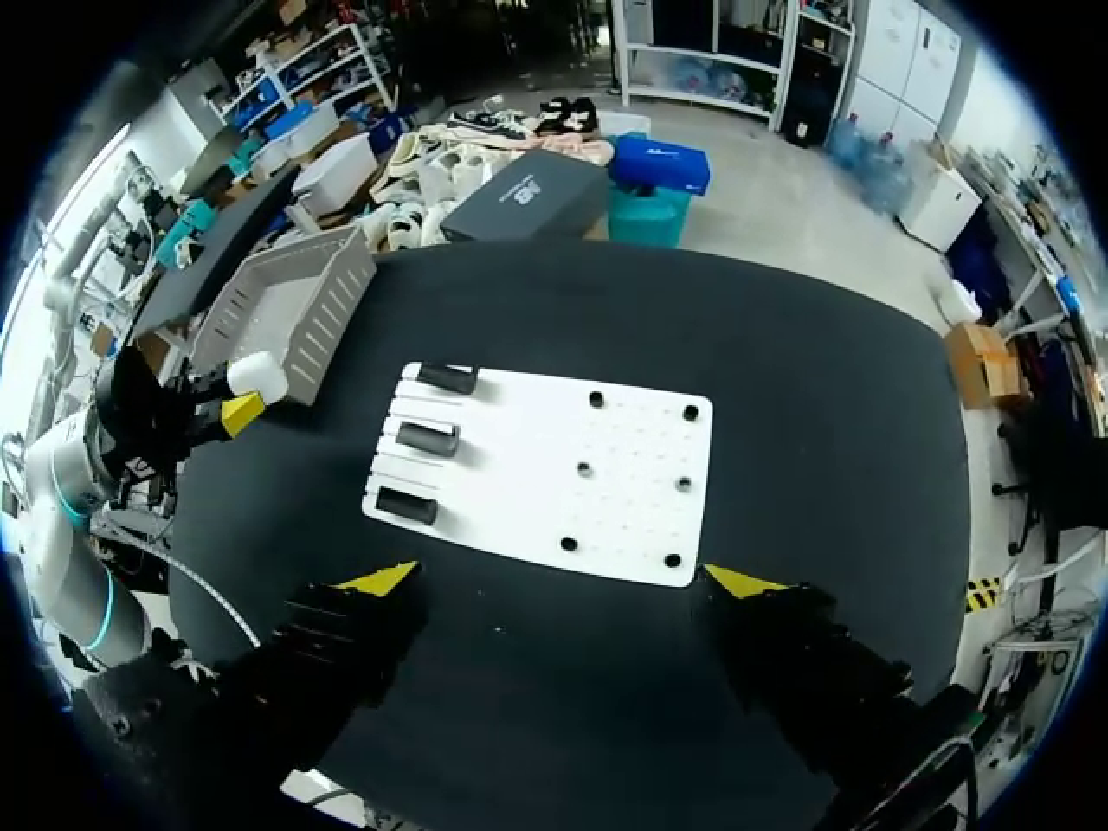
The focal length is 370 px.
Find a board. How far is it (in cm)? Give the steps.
Location: (572, 433)
Edges: (525, 560), (552, 376)
Size in the image = sqrt((552 - 525)**2 + (560 - 376)**2) = 186 px
Physical size ~ 15.8 cm
Distance from the camera = focal length * physical size / size in the image = 370 * 15.8 / 186 = 31.4 cm
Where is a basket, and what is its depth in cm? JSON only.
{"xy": [288, 305], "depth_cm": 44.7}
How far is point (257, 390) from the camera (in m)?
0.21
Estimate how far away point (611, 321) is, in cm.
34.3
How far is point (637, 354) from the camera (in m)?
0.33
